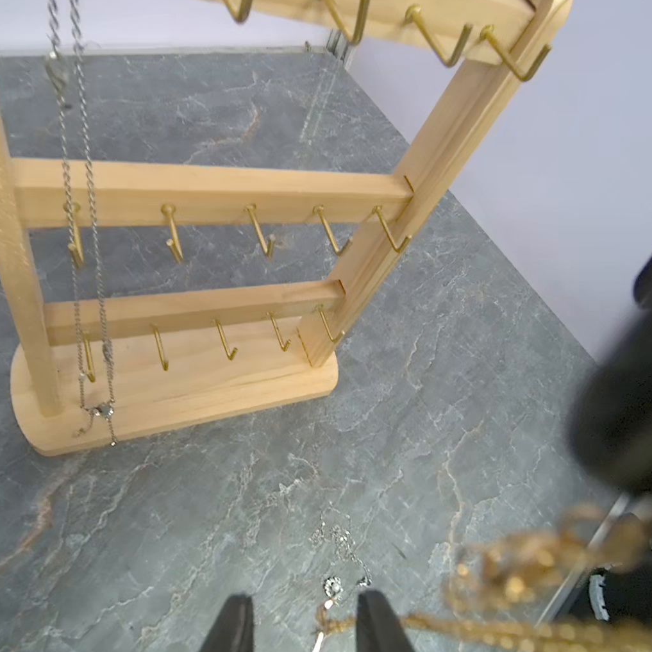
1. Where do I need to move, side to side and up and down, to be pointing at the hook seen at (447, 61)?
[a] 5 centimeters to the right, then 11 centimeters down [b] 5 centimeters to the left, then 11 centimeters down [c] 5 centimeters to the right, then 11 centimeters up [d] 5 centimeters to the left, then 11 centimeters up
[c]
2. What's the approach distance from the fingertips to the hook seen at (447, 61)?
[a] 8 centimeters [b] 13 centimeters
[b]
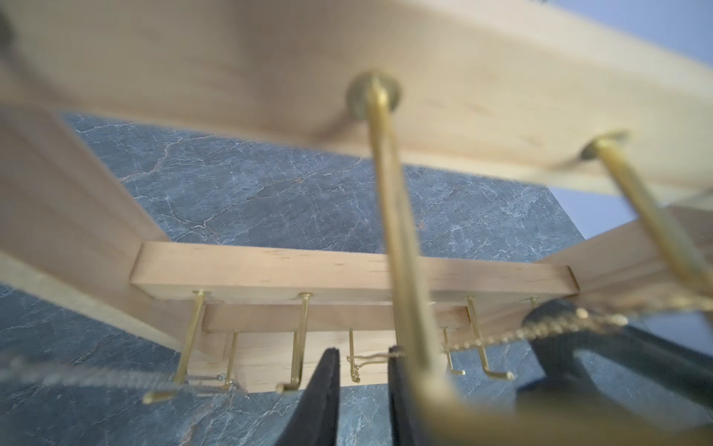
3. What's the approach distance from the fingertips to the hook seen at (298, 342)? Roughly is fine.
1 centimeter
